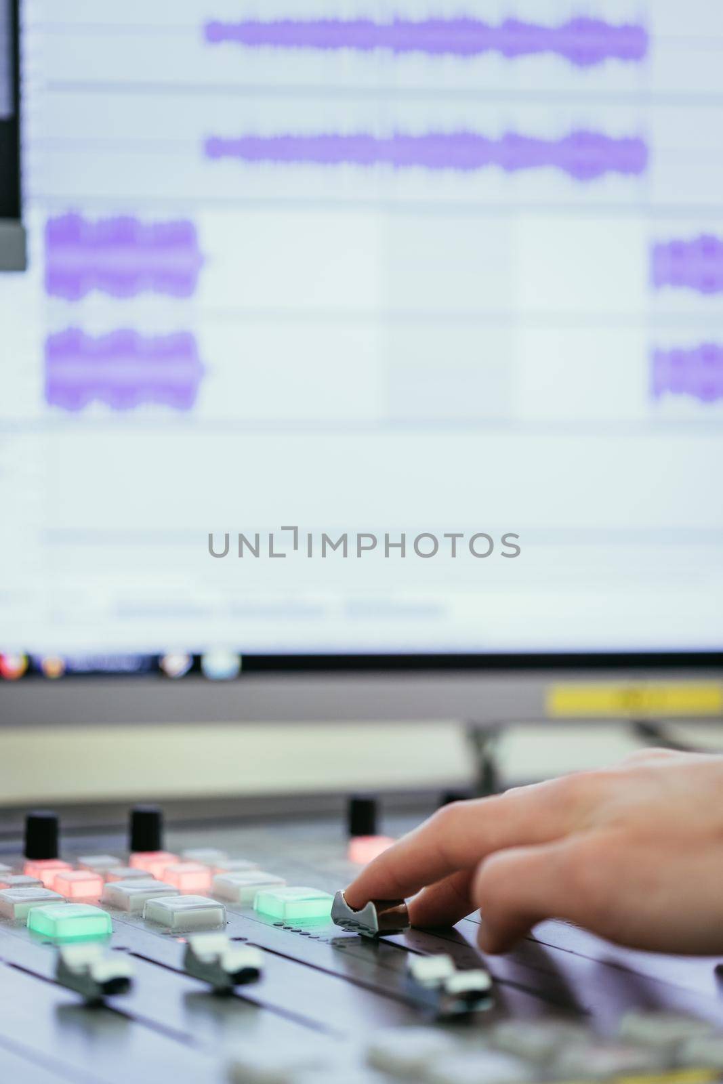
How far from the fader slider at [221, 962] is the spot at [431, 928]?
11.1 cm
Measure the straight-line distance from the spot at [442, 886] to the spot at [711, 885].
10.6 cm
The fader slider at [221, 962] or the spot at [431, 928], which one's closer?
The fader slider at [221, 962]
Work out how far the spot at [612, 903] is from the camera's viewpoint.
56.5 cm
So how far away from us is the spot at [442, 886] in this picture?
64.1 cm
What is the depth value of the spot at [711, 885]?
56.7 cm
